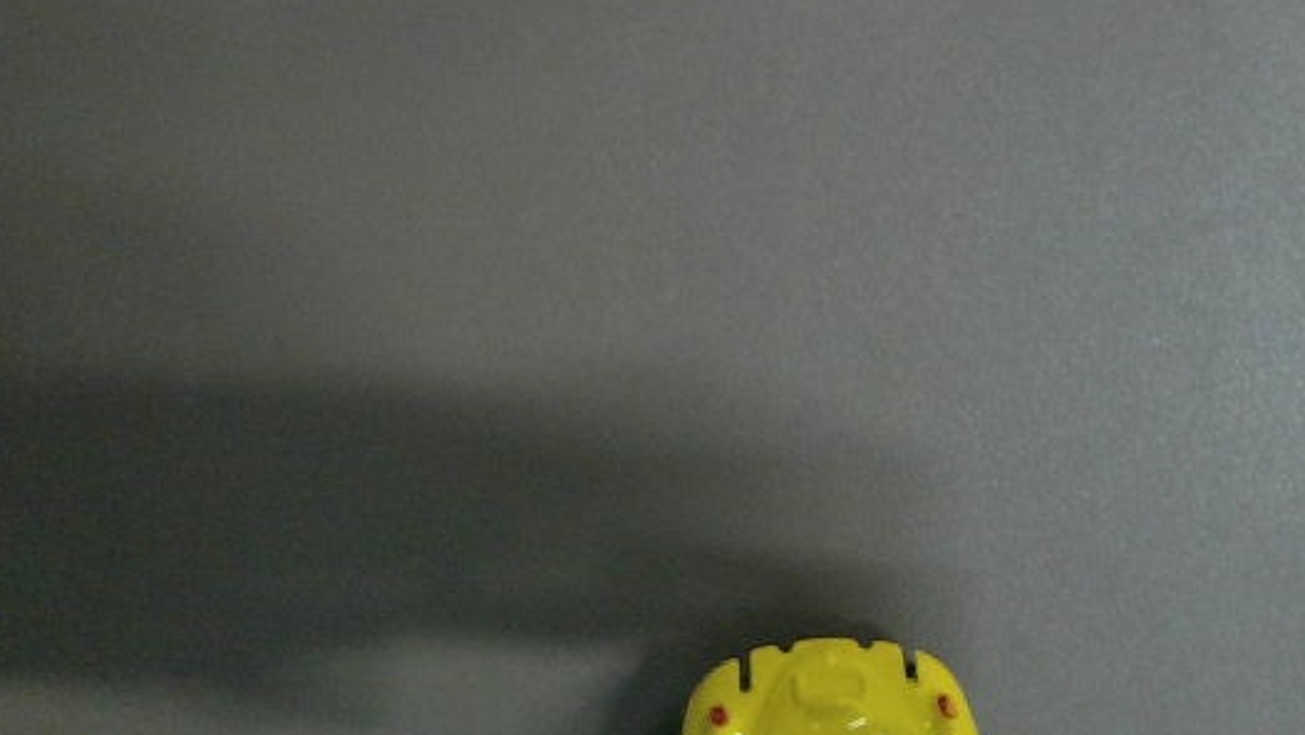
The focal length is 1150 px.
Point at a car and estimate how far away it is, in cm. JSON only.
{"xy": [822, 723], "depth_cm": 16.4}
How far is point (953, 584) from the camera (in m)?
0.186
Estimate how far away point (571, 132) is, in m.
0.177
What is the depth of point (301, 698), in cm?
18.0
